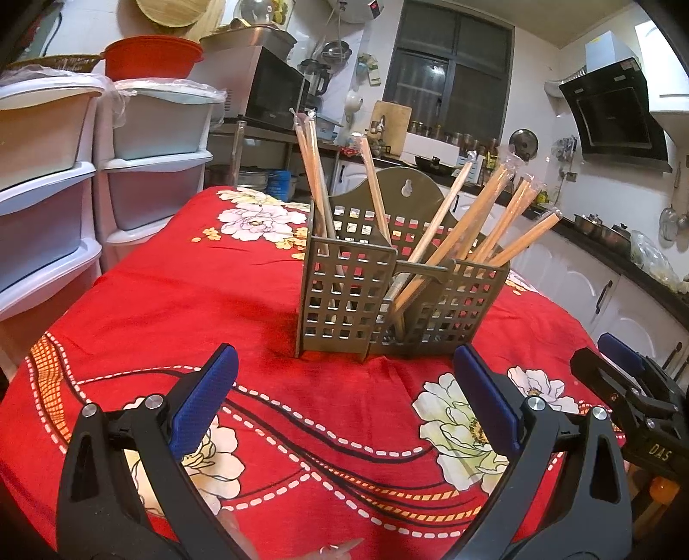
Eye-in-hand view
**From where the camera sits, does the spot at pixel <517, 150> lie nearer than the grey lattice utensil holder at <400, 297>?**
no

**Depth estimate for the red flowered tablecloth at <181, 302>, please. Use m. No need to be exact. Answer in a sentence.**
The red flowered tablecloth at <181, 302> appears at a camera distance of 0.23 m.

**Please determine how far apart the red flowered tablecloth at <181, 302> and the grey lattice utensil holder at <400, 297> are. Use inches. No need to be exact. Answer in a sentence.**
As the crow flies, the red flowered tablecloth at <181, 302> to the grey lattice utensil holder at <400, 297> is 8 in.

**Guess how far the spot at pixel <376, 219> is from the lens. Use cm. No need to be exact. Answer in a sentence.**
The estimated depth of the spot at pixel <376, 219> from the camera is 23 cm.

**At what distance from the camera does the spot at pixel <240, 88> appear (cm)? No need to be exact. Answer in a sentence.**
Along the camera's viewing axis, the spot at pixel <240, 88> is 63 cm out.

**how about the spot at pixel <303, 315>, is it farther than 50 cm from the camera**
no

